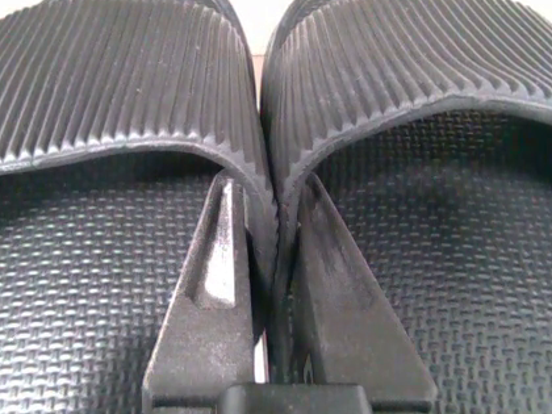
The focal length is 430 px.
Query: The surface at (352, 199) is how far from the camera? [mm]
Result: 132 mm
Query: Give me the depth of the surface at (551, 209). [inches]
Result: 5.3 in
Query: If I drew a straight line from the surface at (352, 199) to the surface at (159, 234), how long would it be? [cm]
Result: 5.8 cm
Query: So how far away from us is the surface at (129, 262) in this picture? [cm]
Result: 11.1 cm
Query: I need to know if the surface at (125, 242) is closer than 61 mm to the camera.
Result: no
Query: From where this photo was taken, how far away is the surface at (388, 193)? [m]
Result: 0.135 m
